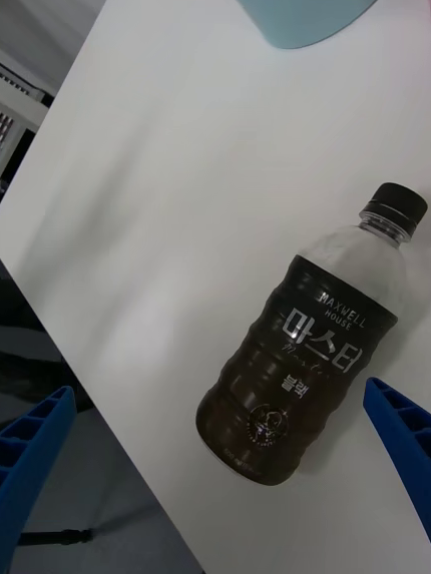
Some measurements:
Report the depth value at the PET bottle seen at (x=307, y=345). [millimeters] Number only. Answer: 208
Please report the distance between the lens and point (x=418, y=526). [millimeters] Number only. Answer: 208
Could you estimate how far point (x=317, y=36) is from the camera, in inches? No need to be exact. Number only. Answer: 14
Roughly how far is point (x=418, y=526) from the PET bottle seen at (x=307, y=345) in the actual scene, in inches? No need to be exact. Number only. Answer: 4
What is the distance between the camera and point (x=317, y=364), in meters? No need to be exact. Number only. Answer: 0.21
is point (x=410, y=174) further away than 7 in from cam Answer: yes
